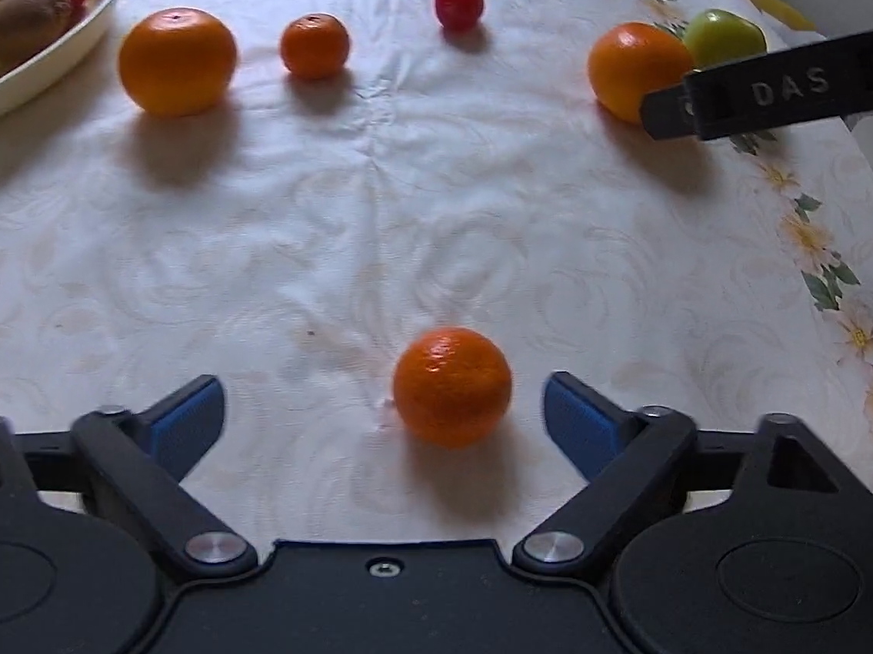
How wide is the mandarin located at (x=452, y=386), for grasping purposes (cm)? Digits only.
3.7
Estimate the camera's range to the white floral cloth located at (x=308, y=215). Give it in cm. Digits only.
22.7
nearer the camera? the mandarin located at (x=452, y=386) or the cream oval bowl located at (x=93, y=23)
mandarin
